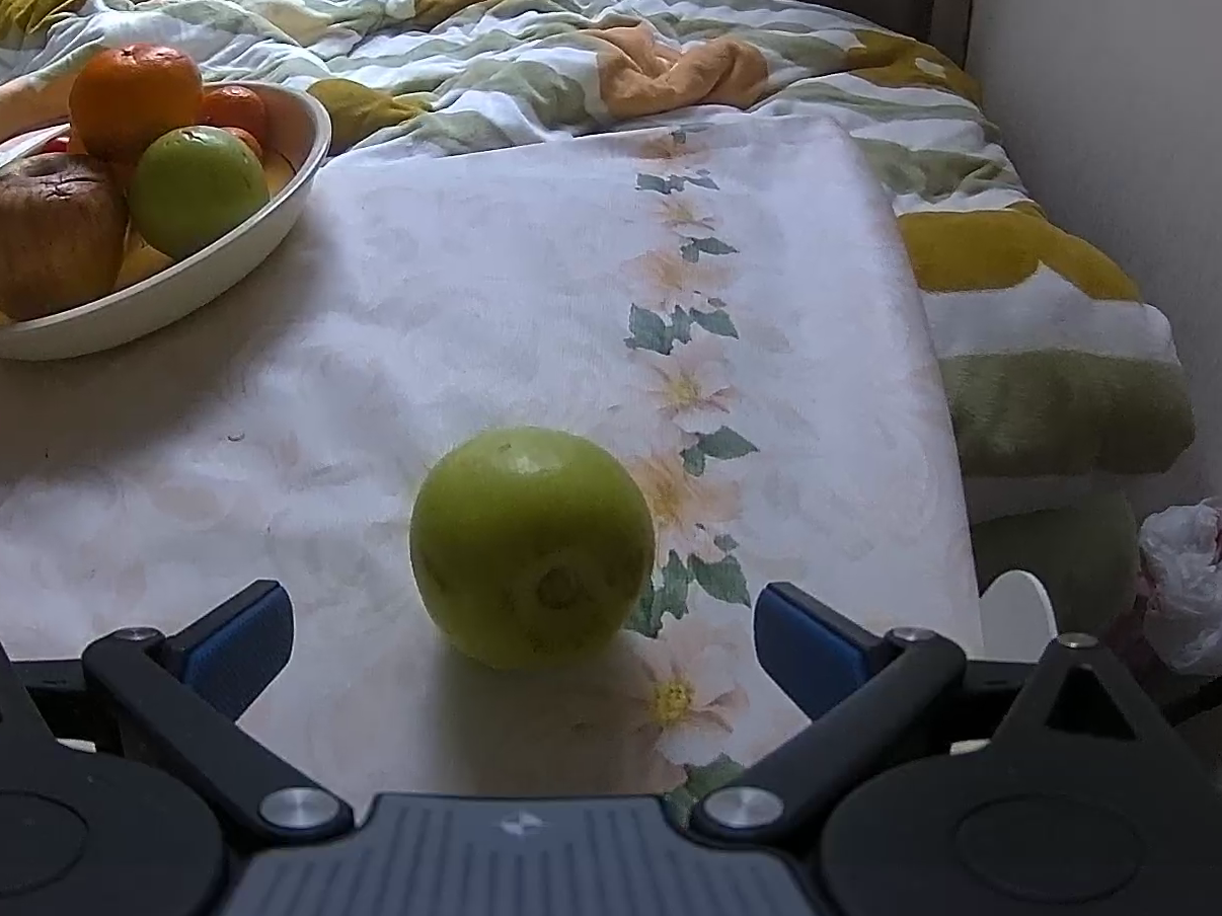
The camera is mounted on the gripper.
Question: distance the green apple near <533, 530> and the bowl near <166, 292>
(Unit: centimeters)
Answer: Roughly 16.0 centimeters

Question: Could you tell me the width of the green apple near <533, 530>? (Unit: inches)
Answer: Roughly 2.0 inches

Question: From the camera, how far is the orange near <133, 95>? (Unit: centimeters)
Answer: Roughly 24.0 centimeters

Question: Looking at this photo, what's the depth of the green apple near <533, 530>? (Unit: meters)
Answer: Roughly 0.142 meters

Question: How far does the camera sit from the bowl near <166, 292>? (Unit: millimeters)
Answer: Roughly 230 millimeters

